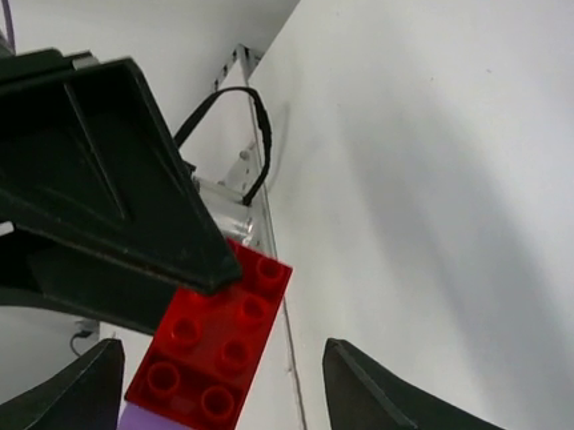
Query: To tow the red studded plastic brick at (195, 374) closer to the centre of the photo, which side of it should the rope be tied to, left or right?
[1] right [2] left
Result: 1
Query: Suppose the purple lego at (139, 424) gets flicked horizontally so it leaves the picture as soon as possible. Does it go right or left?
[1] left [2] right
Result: 1
